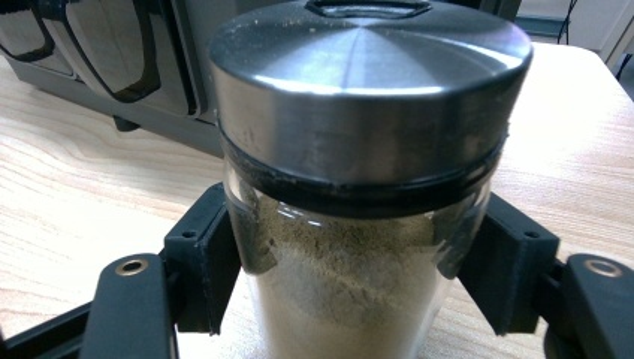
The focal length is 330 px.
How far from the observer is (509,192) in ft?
0.561

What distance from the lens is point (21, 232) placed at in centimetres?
14.7

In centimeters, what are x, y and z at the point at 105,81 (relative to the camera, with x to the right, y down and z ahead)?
(-8.9, -4.1, 13.6)

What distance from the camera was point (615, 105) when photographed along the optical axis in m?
0.247

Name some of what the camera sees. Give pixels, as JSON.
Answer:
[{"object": "spice jar", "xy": [359, 172]}]

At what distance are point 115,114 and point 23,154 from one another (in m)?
0.055

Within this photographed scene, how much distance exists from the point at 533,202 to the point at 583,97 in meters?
0.157

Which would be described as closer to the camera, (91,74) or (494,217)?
(494,217)

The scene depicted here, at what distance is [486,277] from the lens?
7.7cm

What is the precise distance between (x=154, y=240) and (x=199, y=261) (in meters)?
0.092

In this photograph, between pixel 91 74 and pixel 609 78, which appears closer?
pixel 91 74

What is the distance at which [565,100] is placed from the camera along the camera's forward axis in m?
0.252

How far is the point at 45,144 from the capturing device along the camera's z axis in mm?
201

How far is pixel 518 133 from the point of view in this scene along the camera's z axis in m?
0.215

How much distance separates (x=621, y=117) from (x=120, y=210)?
12.96 inches

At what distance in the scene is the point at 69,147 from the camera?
199 millimetres

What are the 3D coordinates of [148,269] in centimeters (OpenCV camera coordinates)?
(-3.2, 1.7, 6.1)

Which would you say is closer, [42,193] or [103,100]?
[42,193]
